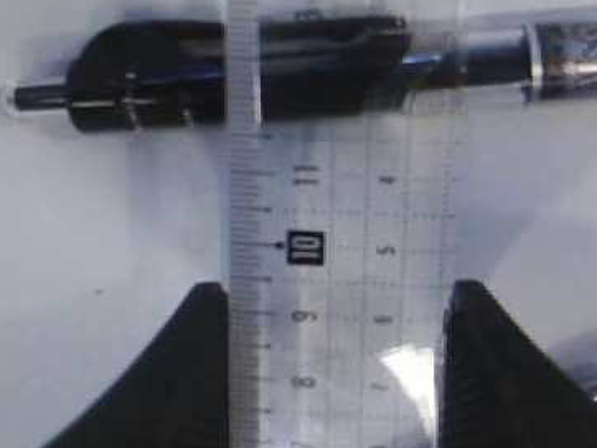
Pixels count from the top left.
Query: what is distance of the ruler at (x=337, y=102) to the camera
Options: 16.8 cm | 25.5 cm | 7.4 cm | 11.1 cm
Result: 11.1 cm
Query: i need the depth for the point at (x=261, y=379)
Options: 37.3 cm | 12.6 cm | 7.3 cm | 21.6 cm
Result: 12.6 cm
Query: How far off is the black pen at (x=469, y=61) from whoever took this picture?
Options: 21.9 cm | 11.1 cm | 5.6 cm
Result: 11.1 cm
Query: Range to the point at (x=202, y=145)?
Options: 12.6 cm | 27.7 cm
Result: 12.6 cm
